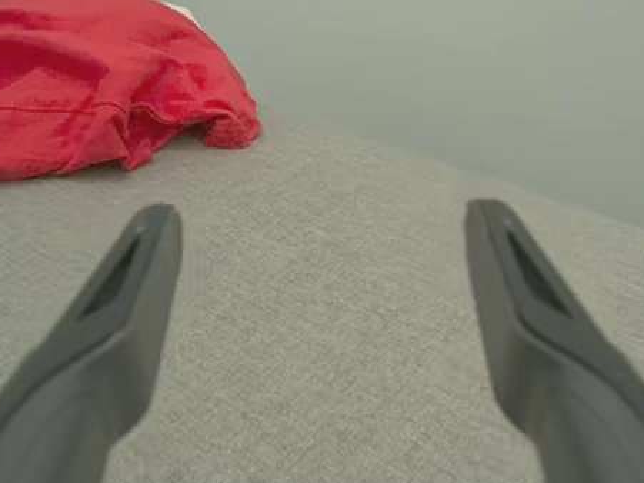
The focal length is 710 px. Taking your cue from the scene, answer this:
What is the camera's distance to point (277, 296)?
0.307 meters

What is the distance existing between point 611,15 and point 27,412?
0.636 meters

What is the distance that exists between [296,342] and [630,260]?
17.8 cm

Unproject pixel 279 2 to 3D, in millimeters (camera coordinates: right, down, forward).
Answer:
(-50, -288, 823)

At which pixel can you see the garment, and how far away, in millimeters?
(27, 83), 404 millimeters

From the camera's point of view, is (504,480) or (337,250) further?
(337,250)

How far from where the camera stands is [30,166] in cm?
38.7

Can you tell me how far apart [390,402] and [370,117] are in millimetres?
589

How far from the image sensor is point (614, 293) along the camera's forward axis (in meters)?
0.322

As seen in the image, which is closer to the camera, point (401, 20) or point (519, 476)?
point (519, 476)

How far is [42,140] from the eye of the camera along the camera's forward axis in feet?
1.274

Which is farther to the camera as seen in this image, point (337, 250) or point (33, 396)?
point (337, 250)

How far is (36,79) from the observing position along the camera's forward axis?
1.329 feet

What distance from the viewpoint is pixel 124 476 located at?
0.761 feet

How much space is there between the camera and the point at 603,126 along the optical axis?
650 mm

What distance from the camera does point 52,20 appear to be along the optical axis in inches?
17.20

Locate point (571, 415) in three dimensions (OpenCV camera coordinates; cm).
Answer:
(2.6, 1.8, 7.6)

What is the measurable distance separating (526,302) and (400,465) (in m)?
0.162
